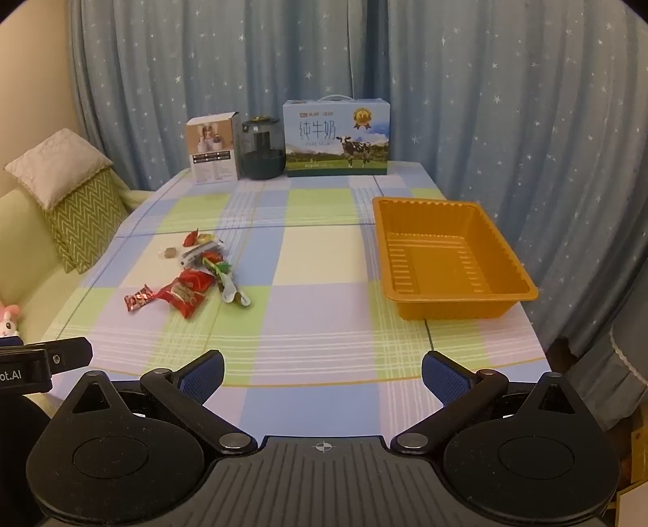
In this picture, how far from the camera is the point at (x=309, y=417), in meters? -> About 0.299 m.
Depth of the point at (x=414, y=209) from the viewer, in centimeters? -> The camera is 53.6 cm from the point at (x=414, y=209).
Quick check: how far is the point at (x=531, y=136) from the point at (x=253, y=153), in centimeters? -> Approximately 88.3 cm.
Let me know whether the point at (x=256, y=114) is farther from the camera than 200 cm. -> no
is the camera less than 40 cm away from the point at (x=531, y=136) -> no
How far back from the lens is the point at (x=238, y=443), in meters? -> It's 0.056 m away.
